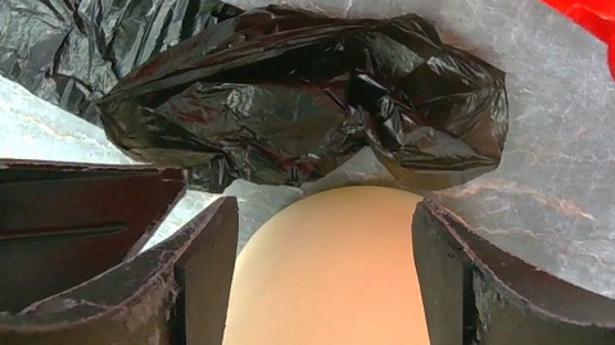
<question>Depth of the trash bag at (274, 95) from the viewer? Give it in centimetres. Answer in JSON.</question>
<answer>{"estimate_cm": 27.9}</answer>
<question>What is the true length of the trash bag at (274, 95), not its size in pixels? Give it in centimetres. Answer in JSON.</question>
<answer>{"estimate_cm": 23.5}</answer>
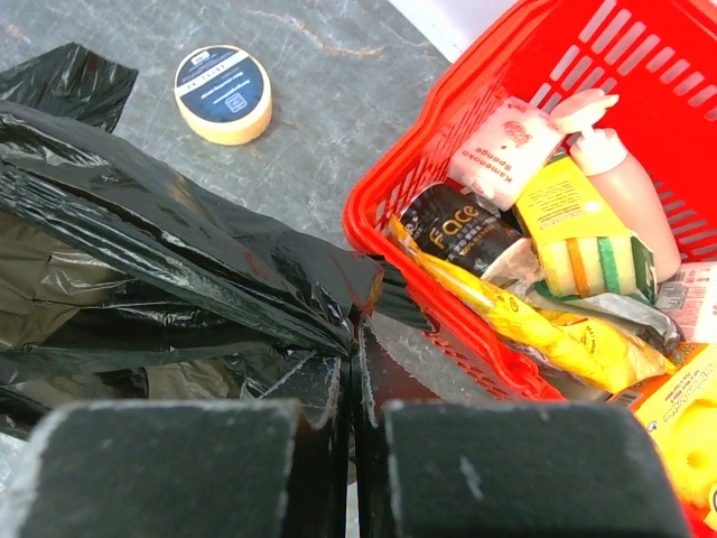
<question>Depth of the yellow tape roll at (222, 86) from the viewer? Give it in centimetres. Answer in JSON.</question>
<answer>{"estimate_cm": 48.4}</answer>
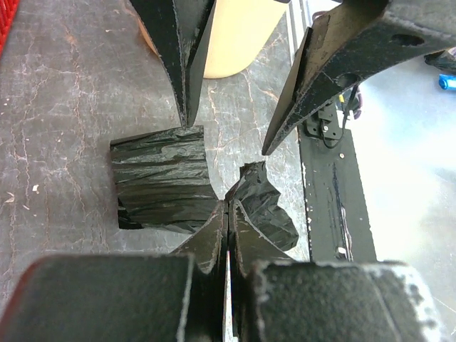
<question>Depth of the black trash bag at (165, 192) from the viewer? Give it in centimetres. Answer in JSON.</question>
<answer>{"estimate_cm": 35.7}</answer>
